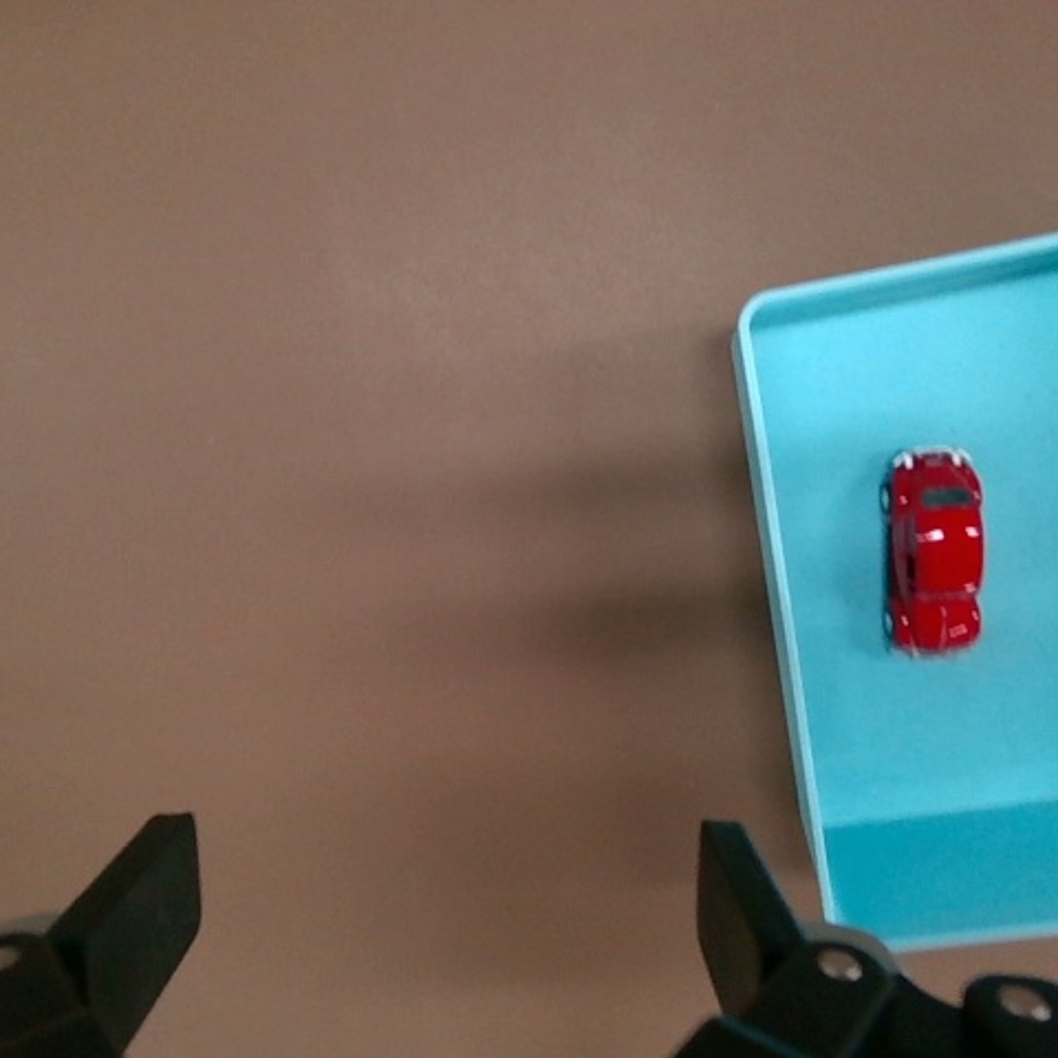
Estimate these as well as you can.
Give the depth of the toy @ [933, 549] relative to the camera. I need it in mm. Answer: 434 mm
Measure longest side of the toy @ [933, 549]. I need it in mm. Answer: 108 mm
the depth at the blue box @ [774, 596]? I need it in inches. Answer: 17 in
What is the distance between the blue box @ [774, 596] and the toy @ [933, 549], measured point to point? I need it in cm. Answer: 9 cm
